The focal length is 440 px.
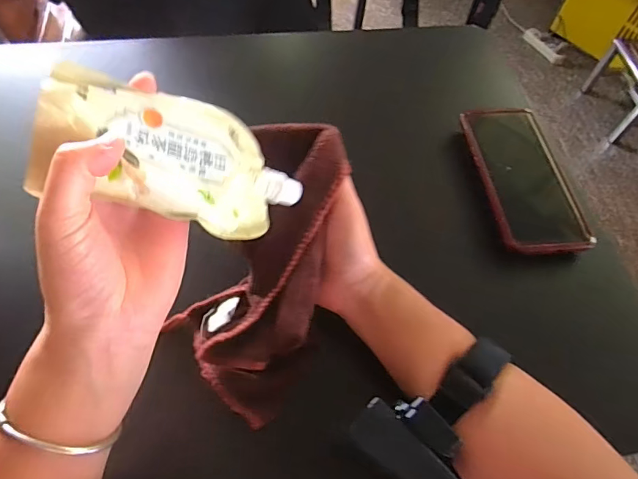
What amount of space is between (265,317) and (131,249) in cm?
10.4

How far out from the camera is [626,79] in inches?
70.89

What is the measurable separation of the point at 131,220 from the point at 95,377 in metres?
0.082

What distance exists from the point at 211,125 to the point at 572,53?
7.230ft

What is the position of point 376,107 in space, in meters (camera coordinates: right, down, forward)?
(0.108, -0.251, 0.843)

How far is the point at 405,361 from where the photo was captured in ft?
0.964

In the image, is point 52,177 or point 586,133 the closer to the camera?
point 52,177

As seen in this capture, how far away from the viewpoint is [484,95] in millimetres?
726

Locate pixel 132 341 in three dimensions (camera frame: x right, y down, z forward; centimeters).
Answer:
(-9.2, 5.1, 21.9)

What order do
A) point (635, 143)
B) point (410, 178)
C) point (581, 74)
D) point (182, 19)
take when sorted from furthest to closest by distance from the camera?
point (581, 74)
point (635, 143)
point (182, 19)
point (410, 178)

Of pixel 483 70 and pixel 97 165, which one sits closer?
pixel 97 165

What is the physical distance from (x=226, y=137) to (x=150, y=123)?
4.7 centimetres

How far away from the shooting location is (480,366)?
27.9 cm

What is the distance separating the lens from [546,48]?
6.540 feet

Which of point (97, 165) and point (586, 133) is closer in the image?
point (97, 165)

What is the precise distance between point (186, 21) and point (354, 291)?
3.177 ft

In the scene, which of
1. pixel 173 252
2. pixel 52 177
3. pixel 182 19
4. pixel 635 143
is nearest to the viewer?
pixel 52 177

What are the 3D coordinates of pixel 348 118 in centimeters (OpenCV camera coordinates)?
(5.8, -23.7, 86.8)

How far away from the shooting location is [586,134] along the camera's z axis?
177.6 centimetres

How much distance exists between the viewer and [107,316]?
20.8 cm

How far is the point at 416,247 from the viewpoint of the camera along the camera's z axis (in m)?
0.792

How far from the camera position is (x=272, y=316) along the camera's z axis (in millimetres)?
299

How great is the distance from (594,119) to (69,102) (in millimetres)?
2106
